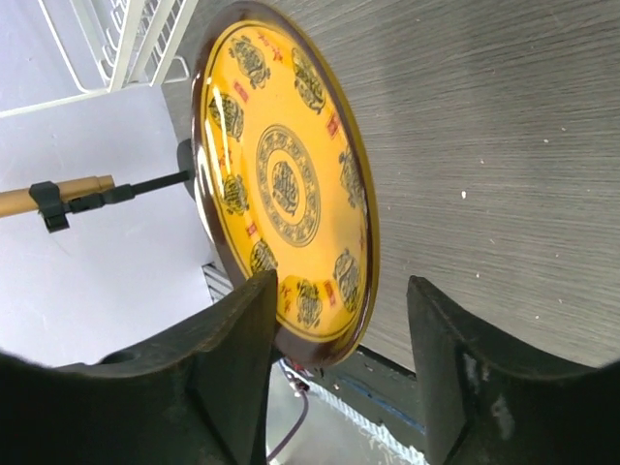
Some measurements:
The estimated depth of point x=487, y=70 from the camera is 24.0cm.
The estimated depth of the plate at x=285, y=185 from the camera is 18.8cm.
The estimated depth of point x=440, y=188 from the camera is 30.1cm.
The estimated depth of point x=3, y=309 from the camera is 70.9cm.
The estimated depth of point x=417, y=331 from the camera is 11.5cm.
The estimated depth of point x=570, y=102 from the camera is 20.8cm.
